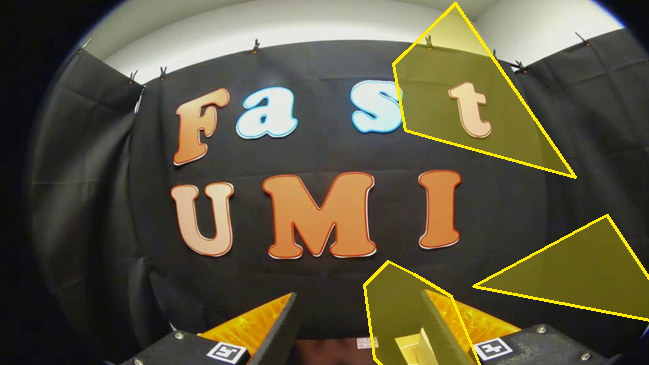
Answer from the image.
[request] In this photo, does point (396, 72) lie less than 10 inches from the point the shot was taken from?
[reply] No.
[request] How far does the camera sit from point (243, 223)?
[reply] 27.9 inches.
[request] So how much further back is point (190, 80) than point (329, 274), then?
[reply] 5.6 inches.
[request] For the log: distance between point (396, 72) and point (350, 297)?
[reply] 36.7 inches.
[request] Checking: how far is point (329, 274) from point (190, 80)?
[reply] 41.6 inches.
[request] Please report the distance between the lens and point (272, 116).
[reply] 29.7 inches.
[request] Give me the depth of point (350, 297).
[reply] 25.8 inches.
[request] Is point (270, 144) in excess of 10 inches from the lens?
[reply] Yes.
